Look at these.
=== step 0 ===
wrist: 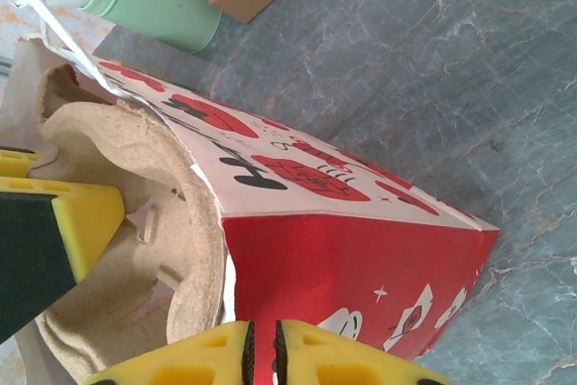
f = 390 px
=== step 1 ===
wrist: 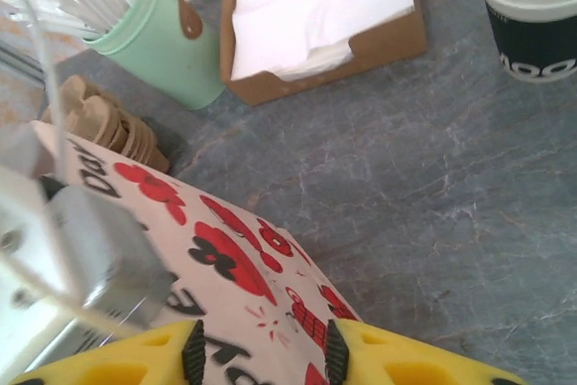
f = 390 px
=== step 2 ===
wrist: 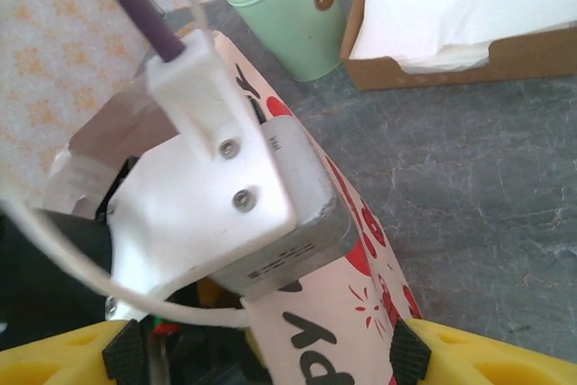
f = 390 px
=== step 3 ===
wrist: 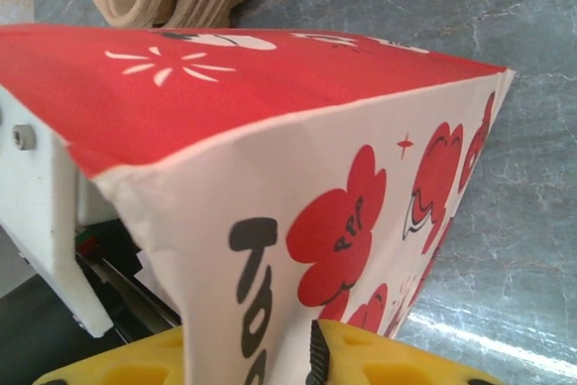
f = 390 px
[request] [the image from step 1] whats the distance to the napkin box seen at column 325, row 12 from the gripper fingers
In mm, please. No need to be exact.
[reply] 369 mm away.
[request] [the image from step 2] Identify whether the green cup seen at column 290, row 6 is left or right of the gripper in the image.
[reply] For the green cup seen at column 290, row 6, it's right.
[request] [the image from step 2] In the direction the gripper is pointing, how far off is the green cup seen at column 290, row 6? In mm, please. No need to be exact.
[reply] About 396 mm.
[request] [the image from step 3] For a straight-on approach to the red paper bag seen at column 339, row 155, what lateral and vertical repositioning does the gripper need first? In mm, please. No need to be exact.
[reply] 16 mm right and 43 mm up, then it's aligned.
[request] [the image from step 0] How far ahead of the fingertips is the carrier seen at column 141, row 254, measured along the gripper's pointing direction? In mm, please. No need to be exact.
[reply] About 80 mm.
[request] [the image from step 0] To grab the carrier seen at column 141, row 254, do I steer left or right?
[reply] Left, that's it.
